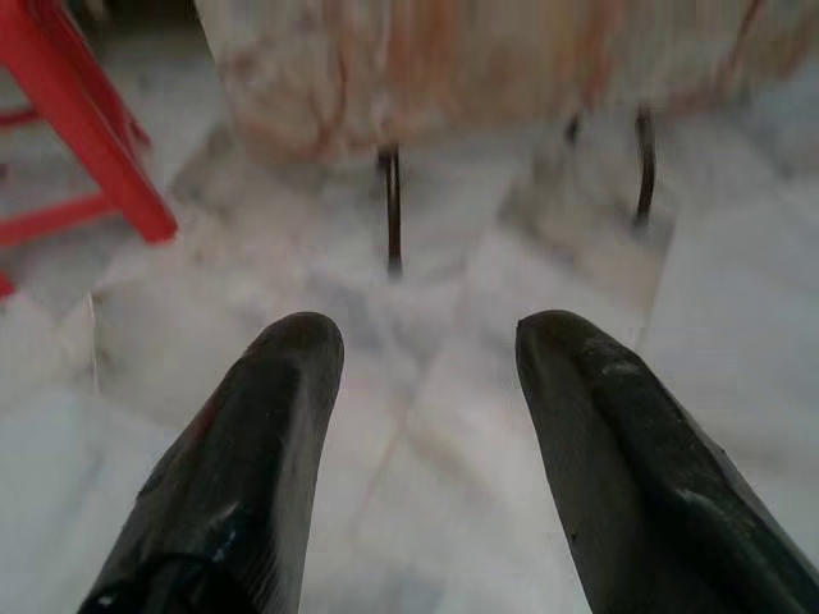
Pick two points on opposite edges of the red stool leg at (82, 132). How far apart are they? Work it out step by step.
Physical size ≈ 6.5 cm
Edges: (68, 144), (103, 118)
Apparent size = sqrt((103 - 68)^2 + (144 - 118)^2) = 44 px
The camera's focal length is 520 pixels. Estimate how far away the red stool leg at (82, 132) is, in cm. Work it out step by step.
Distance from the camera = focal length * physical size / apparent size = 520 * 6.5 / 44 = 76.8 cm
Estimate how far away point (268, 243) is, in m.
0.951
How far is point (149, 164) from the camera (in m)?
1.064
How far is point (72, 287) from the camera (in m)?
0.899
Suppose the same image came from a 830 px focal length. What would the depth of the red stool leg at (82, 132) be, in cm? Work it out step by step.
Distance from the camera = focal length * physical size / apparent size = 830 * 6.5 / 44 = 122.6 cm
